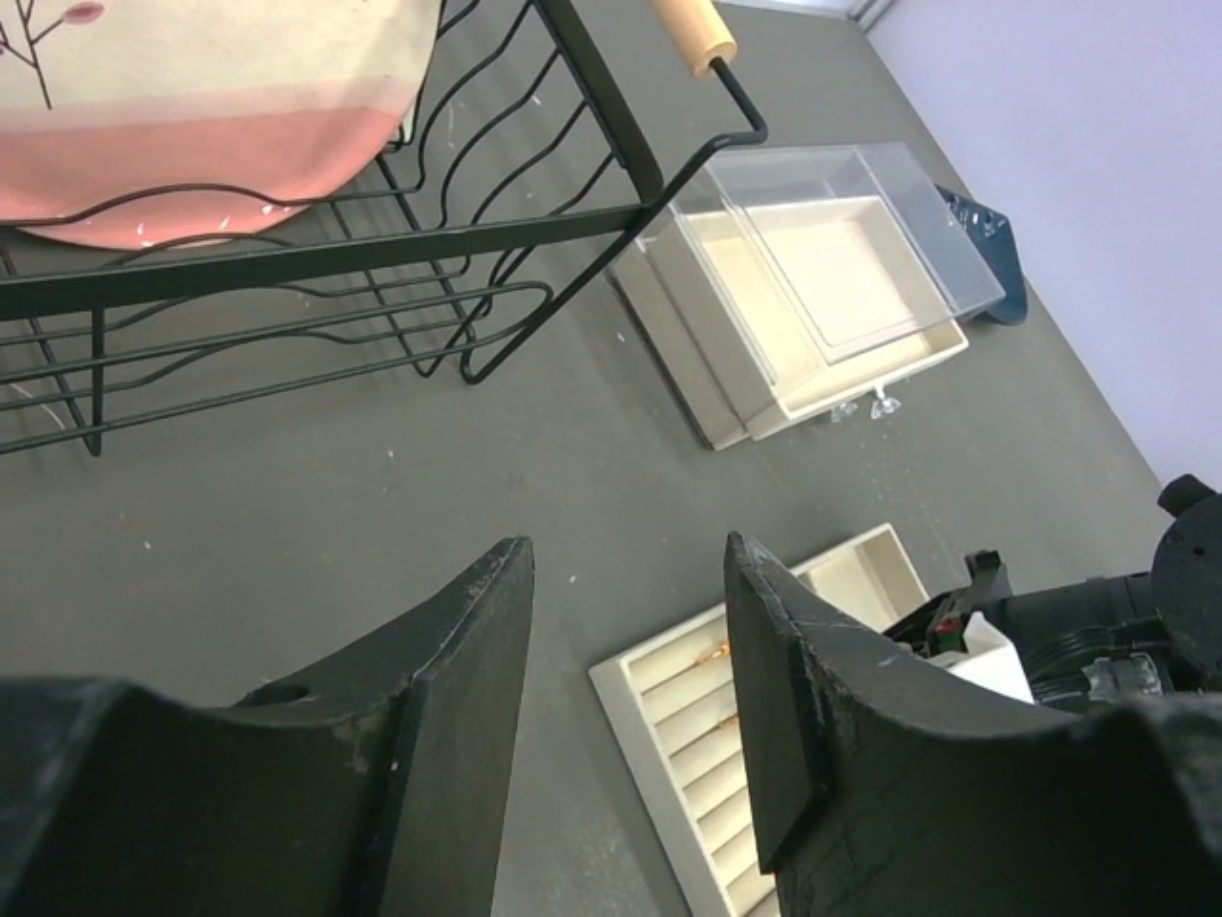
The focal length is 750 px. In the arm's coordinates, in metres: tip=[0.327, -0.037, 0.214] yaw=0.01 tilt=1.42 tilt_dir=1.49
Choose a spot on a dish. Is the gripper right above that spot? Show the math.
Dish: at (128, 96)
Spot straight below the gripper: (394, 723)
Error right in the picture ~ -0.150 m
Error up in the picture ~ 0.198 m
Picture right, in the arm's axes = (cos(yaw), sin(yaw)) = (cos(0.01), sin(0.01)) = (1.000, 0.010)
Picture up, in the arm's axes = (-sin(yaw), cos(yaw)) = (-0.010, 1.000)
Move = error right * picture right + error up * picture up = -0.150 * (1.000, 0.010) + 0.198 * (-0.010, 1.000) = (-0.152, 0.197) m
Goal = tip + move = (0.327, -0.037) + (-0.152, 0.197) = (0.175, 0.160) m
Distance to move = sqrt((-0.152)**2 + 0.197**2) = 0.249 m
Lined up (within 0.02 m)? 0.249 >= 0.02, so no
